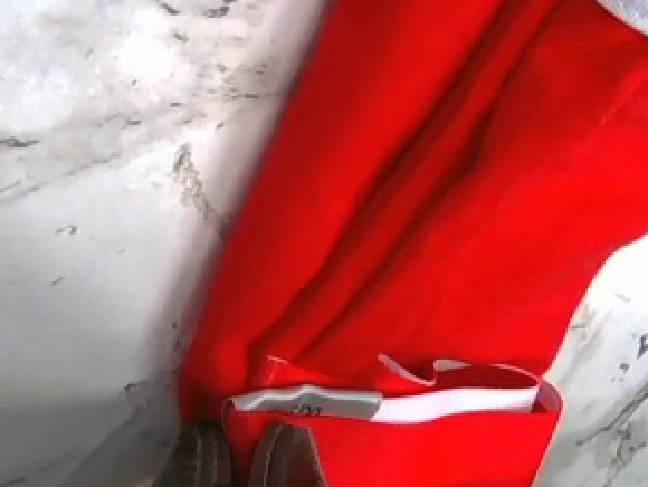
Question: What's the range from the camera to the spot at (515, 36) (cm)? Just the number.
Answer: 14.2

Question: Identify the one closer to the camera: the spot at (472, 436) or the spot at (508, 63).
Answer: spot at (508, 63)

Question: Find the depth of the spot at (620, 215). (in cm) Just the number.
Answer: 17.3

Question: Looking at this photo, what's the depth of the spot at (12, 179) (cm)? Just the number.
Answer: 11.0

Question: Is the spot at (564, 137) nearer to the camera than the spot at (550, 459), or the other way round?
Answer: spot at (564, 137)

Question: Estimate the true distance between the spot at (550, 459) and the spot at (12, 179). (in cm) Just the number.
Answer: 19.7

